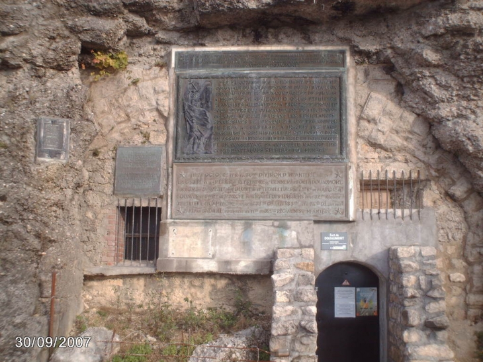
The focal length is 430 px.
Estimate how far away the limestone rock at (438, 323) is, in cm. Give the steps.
Endpoints: (425, 325), (448, 320)
True span ≈ 28.1 cm
Apparent span = √((448 − 425)² + (325 − 320)²) = 24 px
Depth = focal length × true span ÷ apparent span = 430 × 28.1 ÷ 24 = 503.5 cm
